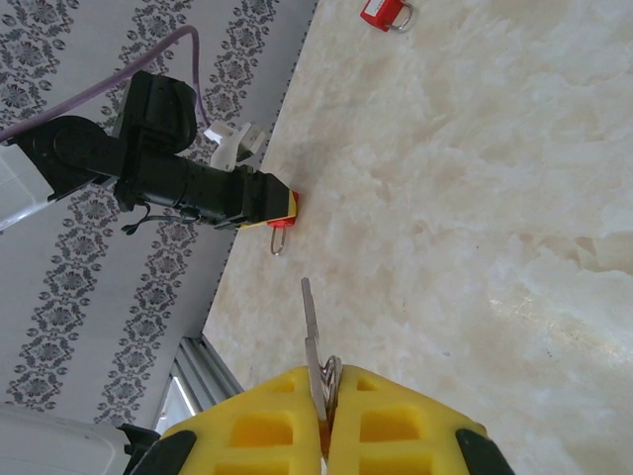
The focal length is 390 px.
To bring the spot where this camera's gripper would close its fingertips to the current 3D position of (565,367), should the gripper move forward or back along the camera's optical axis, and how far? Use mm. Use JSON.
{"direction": "forward", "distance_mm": 136}

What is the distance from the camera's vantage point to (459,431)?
6.3cm

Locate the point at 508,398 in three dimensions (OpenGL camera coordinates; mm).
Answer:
(124, -101, -250)

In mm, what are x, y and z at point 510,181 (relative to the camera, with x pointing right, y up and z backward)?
(145, 45, -288)

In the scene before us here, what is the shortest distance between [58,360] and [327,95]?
0.586 m

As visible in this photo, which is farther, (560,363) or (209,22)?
(209,22)

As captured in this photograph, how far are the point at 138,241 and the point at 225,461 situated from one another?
0.653m

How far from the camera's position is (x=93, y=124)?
0.345 meters

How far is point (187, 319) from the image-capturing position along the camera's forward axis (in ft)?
2.348

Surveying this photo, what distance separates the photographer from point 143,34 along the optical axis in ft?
1.931

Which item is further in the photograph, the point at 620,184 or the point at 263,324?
the point at 263,324

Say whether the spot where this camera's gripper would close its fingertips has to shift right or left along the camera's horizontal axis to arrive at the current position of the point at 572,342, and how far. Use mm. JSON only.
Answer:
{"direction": "right", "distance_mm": 152}

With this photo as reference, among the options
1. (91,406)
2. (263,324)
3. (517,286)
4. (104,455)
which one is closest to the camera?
(517,286)

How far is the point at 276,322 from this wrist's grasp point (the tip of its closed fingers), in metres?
0.401

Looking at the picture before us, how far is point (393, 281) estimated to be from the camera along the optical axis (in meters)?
0.354

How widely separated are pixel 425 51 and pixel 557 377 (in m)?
0.325

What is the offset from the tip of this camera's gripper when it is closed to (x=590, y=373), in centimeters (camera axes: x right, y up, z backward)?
(15.6, -4.0, -12.6)

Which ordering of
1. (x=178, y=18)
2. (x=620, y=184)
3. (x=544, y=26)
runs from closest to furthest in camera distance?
1. (x=620, y=184)
2. (x=544, y=26)
3. (x=178, y=18)

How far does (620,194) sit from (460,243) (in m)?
0.108

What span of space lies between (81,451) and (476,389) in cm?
34.4

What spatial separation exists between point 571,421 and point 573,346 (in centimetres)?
4.2

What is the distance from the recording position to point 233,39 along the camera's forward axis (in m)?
0.661

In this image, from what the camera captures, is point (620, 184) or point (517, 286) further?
point (517, 286)

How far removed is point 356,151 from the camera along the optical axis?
0.448 m

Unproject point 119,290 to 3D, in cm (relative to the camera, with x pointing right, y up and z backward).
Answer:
(-32.9, -8.1, -64.4)

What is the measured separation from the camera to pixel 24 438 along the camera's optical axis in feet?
1.059

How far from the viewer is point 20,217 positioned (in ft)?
1.044
